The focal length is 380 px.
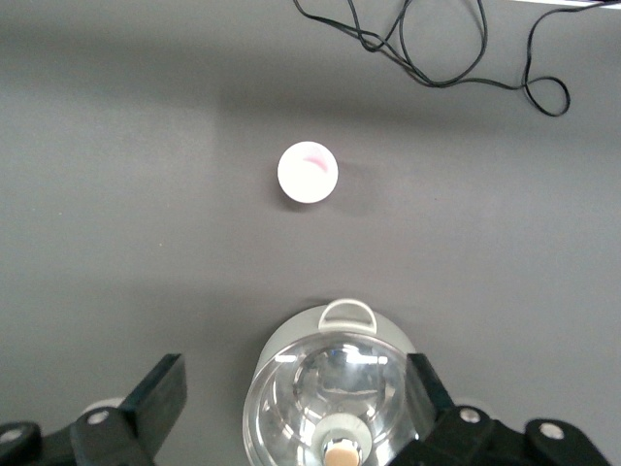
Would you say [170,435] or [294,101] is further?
[170,435]

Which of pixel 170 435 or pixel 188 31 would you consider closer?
pixel 188 31

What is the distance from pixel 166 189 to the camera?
56.8 centimetres

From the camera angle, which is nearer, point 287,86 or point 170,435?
point 287,86

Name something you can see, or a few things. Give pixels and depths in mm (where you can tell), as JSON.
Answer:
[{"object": "cup", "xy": [308, 173], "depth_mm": 544}, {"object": "stockpot", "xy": [338, 398], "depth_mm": 557}, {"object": "loose black cable", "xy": [440, 84]}]

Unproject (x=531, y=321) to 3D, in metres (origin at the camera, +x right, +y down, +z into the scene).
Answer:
(0.334, 0.134, 0.570)

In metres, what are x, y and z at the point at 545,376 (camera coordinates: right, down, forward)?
(0.360, 0.219, 0.576)

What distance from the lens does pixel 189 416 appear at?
59.4 cm

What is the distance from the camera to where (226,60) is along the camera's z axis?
21.78 inches

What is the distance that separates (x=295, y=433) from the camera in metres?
0.53

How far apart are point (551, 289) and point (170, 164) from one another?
0.61m

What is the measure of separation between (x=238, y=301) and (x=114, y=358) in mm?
221

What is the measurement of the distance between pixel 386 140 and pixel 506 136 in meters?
0.18

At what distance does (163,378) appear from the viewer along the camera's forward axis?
132 millimetres

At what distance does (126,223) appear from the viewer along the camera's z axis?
1.881 feet

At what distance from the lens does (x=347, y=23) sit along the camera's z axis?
54.6 centimetres

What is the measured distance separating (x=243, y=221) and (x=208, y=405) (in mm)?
297

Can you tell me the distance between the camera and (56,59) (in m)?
0.56
